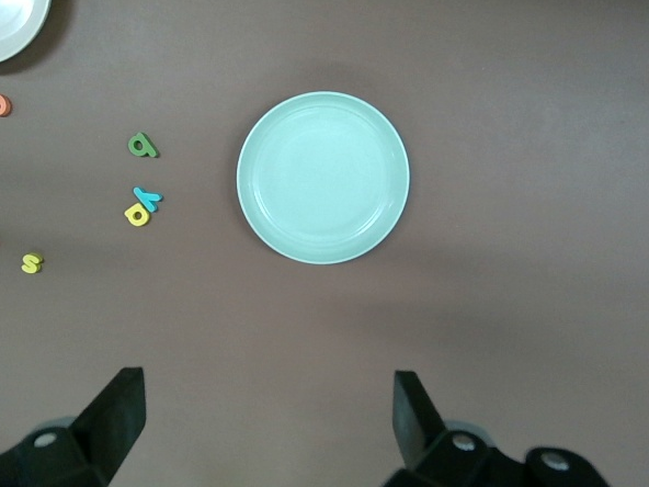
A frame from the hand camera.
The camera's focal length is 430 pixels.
you're the gripper. is the blue plate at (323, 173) less than 20 centimetres from your fingertips? Answer: no
